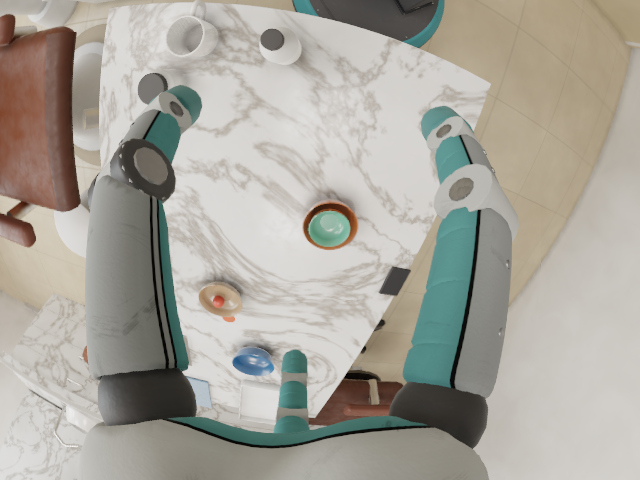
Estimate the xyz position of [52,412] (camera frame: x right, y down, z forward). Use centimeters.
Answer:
(-247.6, 159.6, 139.1)

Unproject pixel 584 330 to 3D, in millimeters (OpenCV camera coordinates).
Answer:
(1768, 605, 1221)

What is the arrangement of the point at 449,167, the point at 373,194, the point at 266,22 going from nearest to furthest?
1. the point at 449,167
2. the point at 266,22
3. the point at 373,194

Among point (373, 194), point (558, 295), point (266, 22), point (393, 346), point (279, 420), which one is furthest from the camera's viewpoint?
point (393, 346)

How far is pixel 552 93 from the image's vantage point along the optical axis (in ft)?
3.526

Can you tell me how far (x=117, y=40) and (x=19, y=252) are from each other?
2895 mm

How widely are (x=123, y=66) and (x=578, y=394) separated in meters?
2.629

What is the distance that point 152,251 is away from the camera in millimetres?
47

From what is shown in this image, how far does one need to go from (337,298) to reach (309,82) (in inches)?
22.18

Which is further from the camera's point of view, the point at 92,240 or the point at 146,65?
the point at 146,65

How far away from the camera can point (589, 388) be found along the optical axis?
1024mm

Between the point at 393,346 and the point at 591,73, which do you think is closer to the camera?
the point at 591,73

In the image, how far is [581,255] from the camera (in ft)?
4.525

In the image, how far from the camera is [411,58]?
447 millimetres

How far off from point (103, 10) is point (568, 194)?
3.085 m

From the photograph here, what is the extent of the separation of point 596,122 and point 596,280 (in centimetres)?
106.6

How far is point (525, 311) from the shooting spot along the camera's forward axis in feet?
5.992

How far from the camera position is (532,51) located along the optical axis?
3.154ft

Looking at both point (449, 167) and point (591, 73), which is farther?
point (591, 73)

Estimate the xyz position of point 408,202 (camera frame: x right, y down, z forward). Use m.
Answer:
(0.204, -0.086, 0.623)

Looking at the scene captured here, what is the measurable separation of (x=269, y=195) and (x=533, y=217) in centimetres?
182.3

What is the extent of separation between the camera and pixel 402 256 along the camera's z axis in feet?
2.326

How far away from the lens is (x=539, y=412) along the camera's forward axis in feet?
4.412
